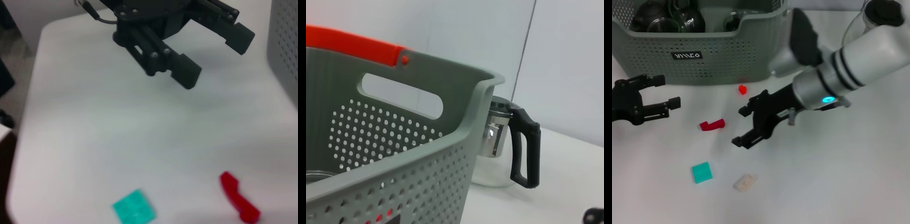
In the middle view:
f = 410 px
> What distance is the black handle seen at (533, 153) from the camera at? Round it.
57 centimetres.
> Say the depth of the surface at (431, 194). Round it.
30 centimetres.
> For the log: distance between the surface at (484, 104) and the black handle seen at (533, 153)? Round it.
27 centimetres.
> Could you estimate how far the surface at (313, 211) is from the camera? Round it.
19 centimetres.
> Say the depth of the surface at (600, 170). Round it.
79 centimetres.
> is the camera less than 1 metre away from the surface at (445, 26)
Yes.
